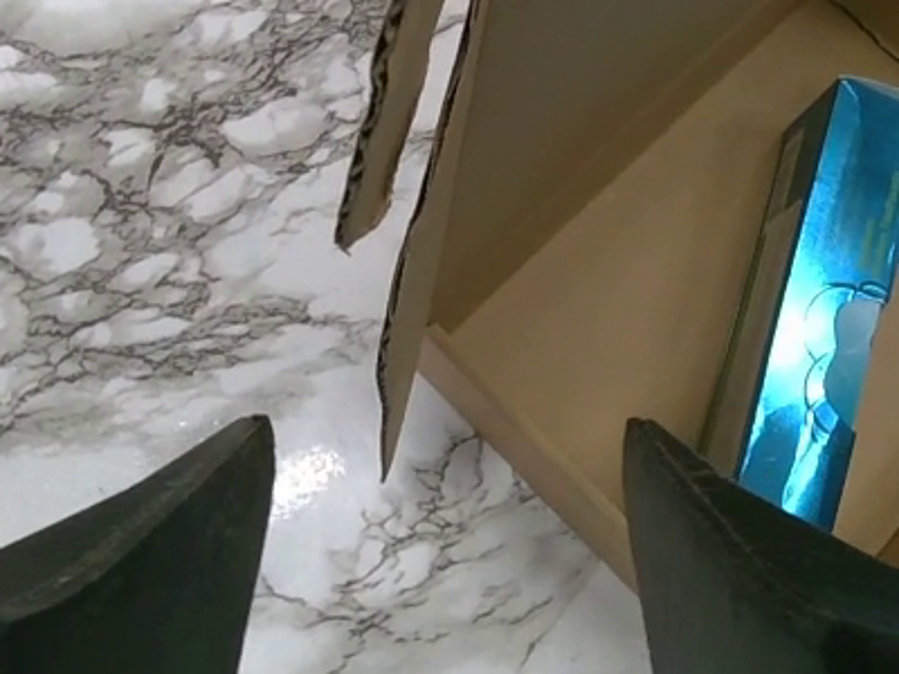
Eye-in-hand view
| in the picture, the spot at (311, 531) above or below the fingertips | below |
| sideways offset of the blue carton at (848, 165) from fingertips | right 14 centimetres |
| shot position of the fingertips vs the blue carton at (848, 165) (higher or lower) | lower |
